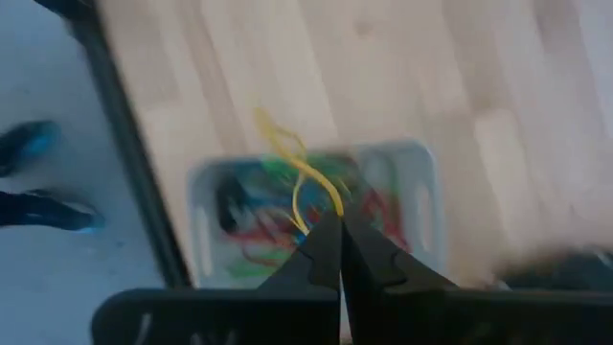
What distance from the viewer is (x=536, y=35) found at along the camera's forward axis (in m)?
0.317

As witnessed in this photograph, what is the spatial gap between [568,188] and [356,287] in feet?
1.209

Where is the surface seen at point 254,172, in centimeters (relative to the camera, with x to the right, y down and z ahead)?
(-4.9, 0.1, 30.5)

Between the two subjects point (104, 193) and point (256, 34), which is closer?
point (256, 34)

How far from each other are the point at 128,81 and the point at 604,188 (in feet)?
1.664

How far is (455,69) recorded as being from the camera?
316mm

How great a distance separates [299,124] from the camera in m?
0.313

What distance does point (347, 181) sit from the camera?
31.4 centimetres

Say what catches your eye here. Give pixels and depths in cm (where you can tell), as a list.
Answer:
- bin [428,206]: 32.5 cm
- rubber band [323,180]

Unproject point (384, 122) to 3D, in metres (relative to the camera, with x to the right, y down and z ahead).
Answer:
(0.082, -0.050, 0.317)

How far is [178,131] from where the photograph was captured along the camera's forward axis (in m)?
0.310

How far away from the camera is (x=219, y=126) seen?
31.1 cm

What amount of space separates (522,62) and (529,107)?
4.7cm

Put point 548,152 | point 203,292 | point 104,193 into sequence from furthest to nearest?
point 104,193 > point 548,152 > point 203,292

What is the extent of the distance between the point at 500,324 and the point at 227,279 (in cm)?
29.0

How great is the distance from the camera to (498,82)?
1.046 feet

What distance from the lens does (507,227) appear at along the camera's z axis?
0.330 meters
